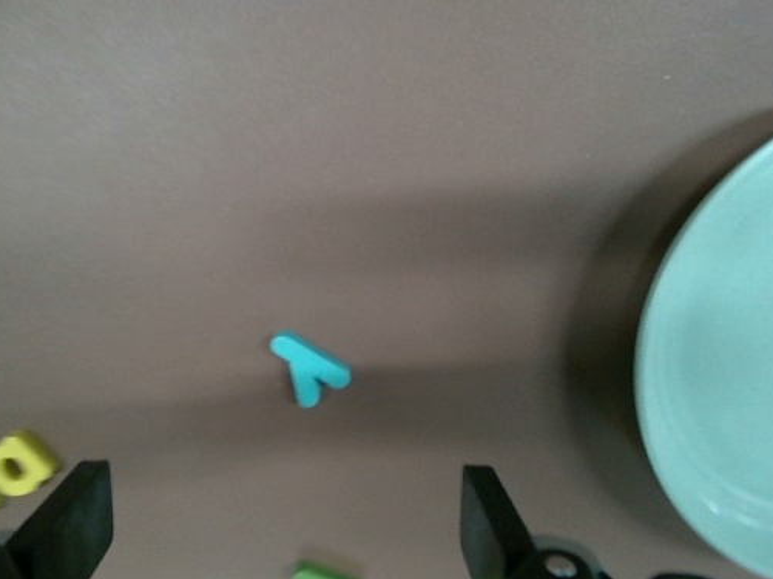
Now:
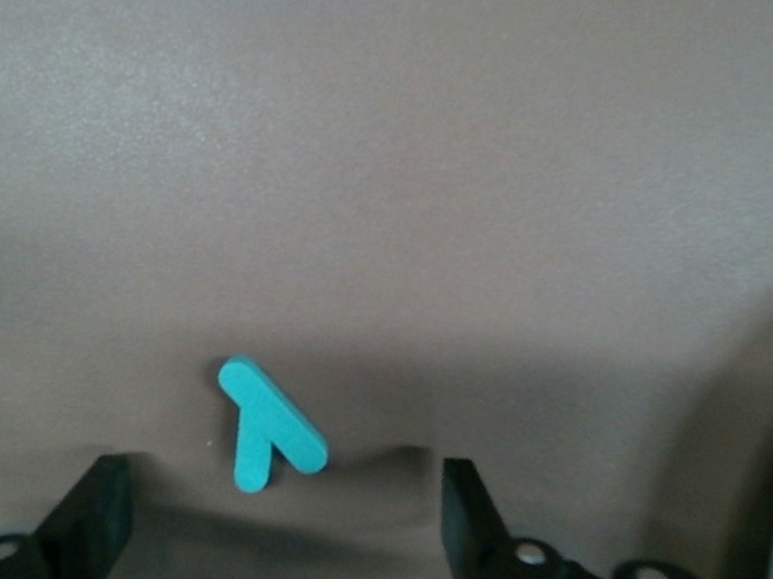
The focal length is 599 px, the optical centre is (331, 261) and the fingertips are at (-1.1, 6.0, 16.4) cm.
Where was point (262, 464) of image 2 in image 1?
[313, 391]
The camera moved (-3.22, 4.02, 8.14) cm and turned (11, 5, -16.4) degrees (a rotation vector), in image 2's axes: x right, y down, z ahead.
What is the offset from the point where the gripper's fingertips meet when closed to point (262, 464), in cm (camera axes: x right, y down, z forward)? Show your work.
Match in image 1: (313, 391)
Lens distortion: small
Without the rotation = (313, 391) rotated by (-11, -5, 16.4) degrees = (202, 499)
Shift in x = 202 − 262 = -60 px
Pixels from centre = 202 − 331 = -129 px
Depth = (focal length × move right − pixels from centre × move ahead) / shift = (599 × (-3.22) − (-129) × 8.14) / (-60) = (-1928.78 − (-1050.06)) / (-60) = -878.72 / (-60) = 14.6 cm
Right of the camera = (x − centre x) × depth / focal length = (262 − 331) × 14.6 / 599 = -1.7 cm
Down from the camera = (y − centre y) × depth / focal length = (464 − 261) × 14.6 / 599 = 4.9 cm
Offset = (right, down, depth) − fingertips = (-1.7, 4.9, 14.6) − (-1.1, 6.0, 16.4) = (-0.6, -1.1, -1.8) cm
Between the fingers? maybe
